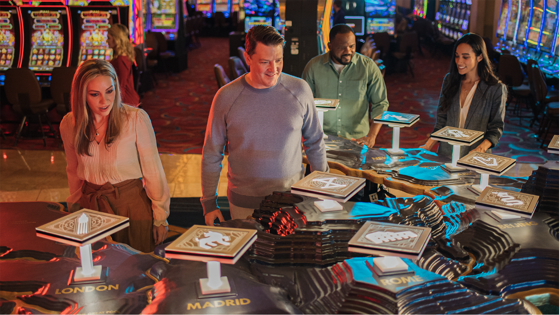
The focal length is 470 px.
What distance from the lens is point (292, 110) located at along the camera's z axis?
2.24 metres

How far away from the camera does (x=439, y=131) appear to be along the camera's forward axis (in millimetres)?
2799

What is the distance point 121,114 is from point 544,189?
2046mm

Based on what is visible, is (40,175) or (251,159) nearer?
(251,159)

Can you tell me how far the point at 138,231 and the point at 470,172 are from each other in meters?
1.91

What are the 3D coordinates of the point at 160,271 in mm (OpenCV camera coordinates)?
(-432, 414, 1699)

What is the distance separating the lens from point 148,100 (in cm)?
866

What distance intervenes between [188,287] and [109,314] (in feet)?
0.83

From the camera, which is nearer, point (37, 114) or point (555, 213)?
point (555, 213)

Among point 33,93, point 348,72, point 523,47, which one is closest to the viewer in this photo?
point 348,72

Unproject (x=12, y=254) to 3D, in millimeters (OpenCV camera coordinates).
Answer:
(-1080, 394, 1900)

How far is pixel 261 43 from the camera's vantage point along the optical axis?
2029 mm

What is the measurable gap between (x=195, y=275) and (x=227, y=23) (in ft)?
62.2

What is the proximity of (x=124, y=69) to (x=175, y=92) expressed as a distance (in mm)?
4504

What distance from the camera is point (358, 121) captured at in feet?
11.9

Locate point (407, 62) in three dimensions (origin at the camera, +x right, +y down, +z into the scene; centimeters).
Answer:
(313, -231, 1146)

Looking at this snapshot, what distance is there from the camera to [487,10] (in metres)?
11.4

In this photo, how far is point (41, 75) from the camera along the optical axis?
22.4 feet

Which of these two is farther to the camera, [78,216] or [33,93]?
[33,93]

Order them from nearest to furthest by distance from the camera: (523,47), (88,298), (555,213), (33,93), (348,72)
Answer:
(88,298) → (555,213) → (348,72) → (33,93) → (523,47)

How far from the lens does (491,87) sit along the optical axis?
9.55 feet

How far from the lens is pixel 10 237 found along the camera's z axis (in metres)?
2.04

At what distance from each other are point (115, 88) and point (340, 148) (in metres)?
1.60
